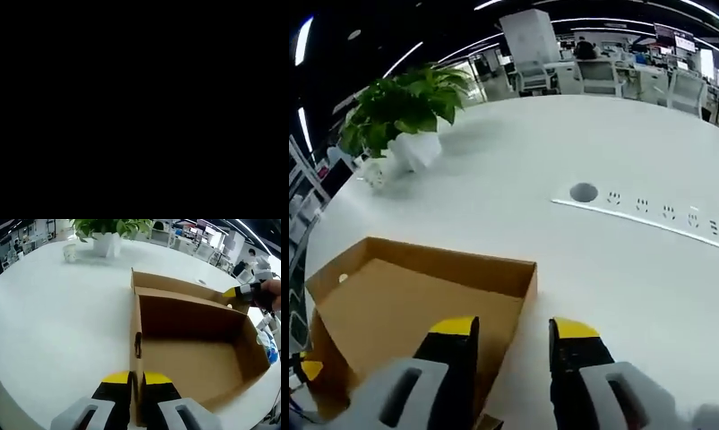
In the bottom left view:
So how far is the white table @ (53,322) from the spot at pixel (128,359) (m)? 0.180 m
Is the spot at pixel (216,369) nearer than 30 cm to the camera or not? yes
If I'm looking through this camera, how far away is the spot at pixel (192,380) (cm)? 16.1 cm
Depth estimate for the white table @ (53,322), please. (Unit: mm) 196 mm
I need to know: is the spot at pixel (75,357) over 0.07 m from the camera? yes
